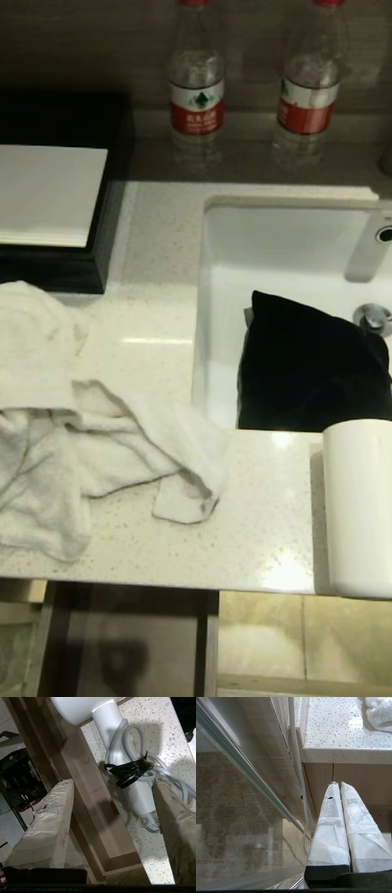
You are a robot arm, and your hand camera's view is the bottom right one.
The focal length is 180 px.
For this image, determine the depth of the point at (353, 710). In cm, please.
27.3
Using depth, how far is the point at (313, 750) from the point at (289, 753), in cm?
3.9
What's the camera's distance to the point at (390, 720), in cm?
23.1
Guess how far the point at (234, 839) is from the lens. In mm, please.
1071
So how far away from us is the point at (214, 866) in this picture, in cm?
103.4
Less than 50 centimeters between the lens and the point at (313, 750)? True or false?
True.
